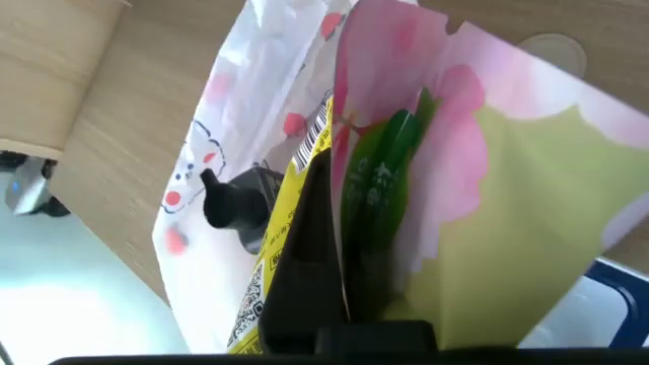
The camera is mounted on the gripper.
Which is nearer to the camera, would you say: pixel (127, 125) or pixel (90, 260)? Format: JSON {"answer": "pixel (127, 125)"}
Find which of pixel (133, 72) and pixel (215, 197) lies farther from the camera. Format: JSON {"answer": "pixel (133, 72)"}
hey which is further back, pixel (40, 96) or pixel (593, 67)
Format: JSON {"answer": "pixel (40, 96)"}
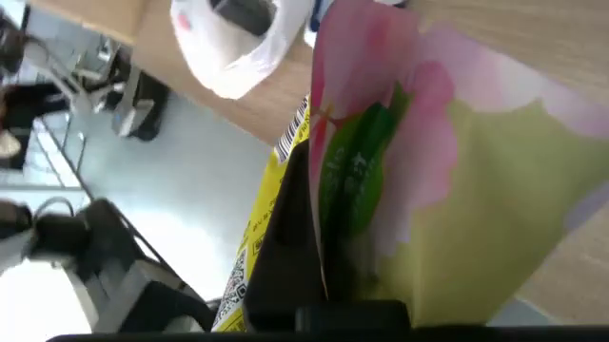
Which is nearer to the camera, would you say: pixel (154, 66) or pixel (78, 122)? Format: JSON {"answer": "pixel (154, 66)"}
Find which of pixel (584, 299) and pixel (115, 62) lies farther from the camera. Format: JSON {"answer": "pixel (115, 62)"}
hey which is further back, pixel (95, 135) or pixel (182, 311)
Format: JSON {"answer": "pixel (95, 135)"}
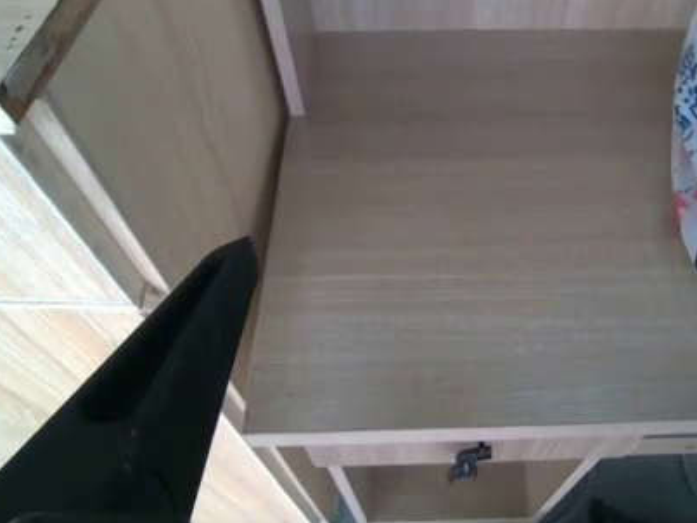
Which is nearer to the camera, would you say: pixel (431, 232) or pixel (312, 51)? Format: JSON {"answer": "pixel (431, 232)"}
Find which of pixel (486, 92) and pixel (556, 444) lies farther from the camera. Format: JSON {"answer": "pixel (486, 92)"}
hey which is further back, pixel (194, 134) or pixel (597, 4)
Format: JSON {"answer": "pixel (597, 4)"}
